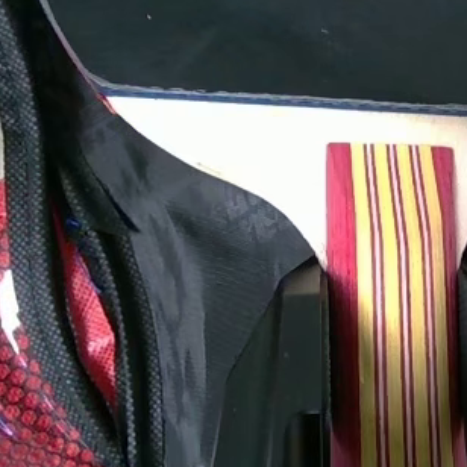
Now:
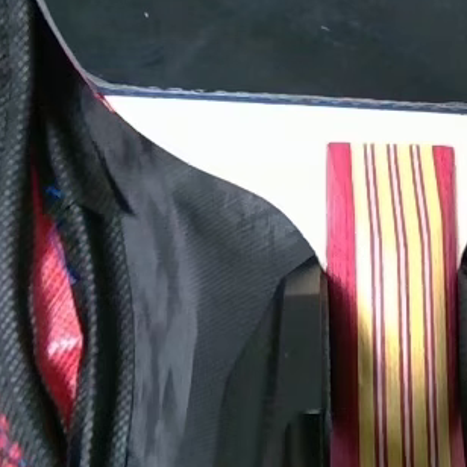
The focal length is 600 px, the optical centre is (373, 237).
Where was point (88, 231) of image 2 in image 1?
[105, 249]
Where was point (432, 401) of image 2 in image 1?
moved
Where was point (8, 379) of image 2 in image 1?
[60, 375]
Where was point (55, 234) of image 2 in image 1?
[78, 256]
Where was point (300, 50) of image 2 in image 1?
moved
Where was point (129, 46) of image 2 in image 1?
moved
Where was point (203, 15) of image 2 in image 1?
moved
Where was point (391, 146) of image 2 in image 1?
moved
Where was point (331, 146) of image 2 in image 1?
moved
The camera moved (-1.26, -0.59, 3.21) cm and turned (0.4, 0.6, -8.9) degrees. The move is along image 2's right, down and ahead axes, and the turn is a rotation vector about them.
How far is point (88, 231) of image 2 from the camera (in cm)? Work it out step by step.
Match in image 1: (105, 249)
Lens distortion: small
With the camera's turn undone = (105, 249) rotated by (-0.4, -0.6, 8.9) degrees = (99, 211)
Parallax in y = 211 − 231 = -20 px
Pixels from centre = 211 − 237 = -26 px
Depth = (focal length × move down − pixels from centre × move ahead) ÷ parallax = (600 × (-0.59) − (-26) × 3.21) ÷ (-20) = (-354 − (-83.46)) ÷ (-20) = -270.54 ÷ (-20) = 13.5 cm
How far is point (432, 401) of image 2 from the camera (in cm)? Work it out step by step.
Match in image 1: it moved, so can't triangulate
Estimated depth ≈ 11.1 cm
